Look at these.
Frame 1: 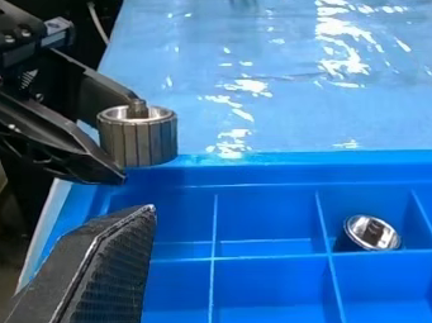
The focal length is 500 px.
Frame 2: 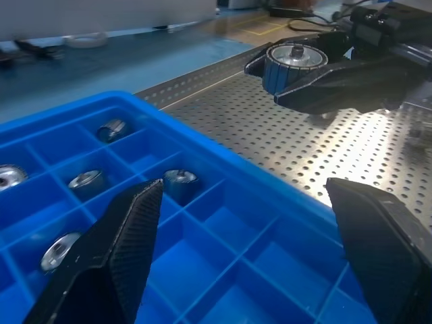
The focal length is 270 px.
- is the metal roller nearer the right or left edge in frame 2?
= right
